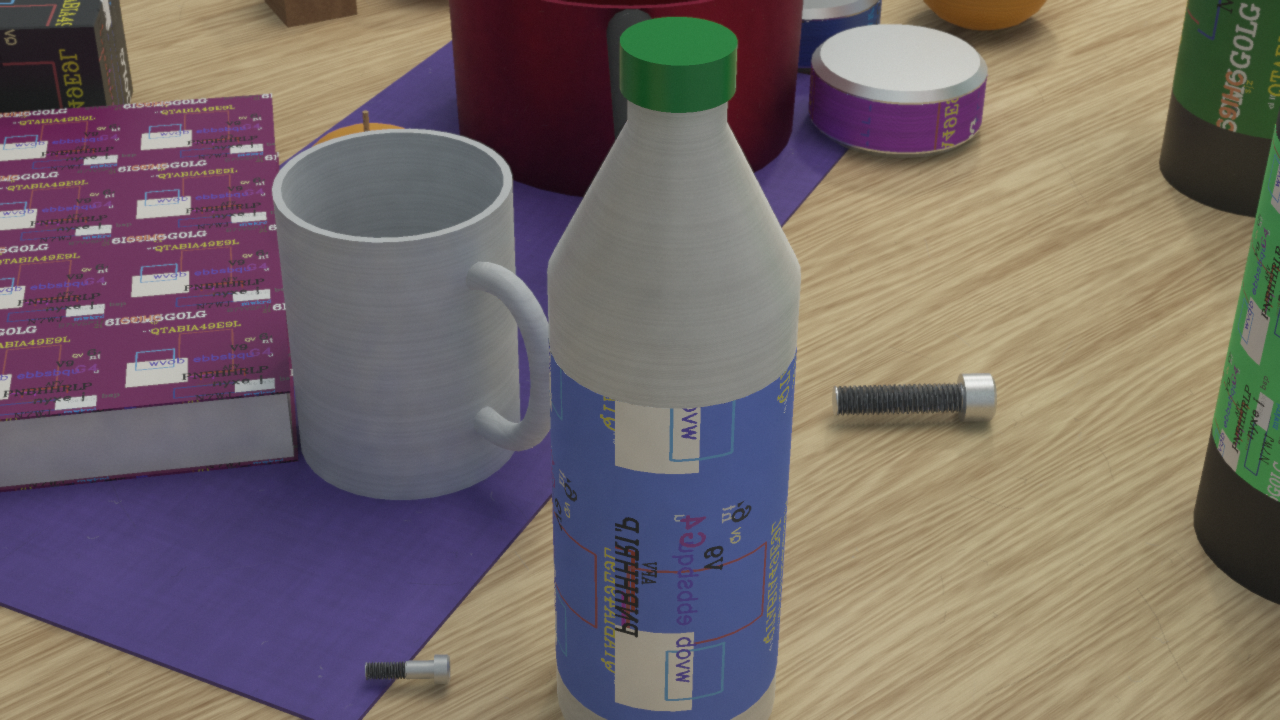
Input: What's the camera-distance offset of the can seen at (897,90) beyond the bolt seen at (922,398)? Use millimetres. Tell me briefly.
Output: Something like 167 mm.
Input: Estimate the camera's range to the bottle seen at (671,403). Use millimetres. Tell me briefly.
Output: I'd estimate 505 mm.
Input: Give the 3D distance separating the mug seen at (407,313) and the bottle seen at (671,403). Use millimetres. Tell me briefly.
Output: Best guess: 165 mm.
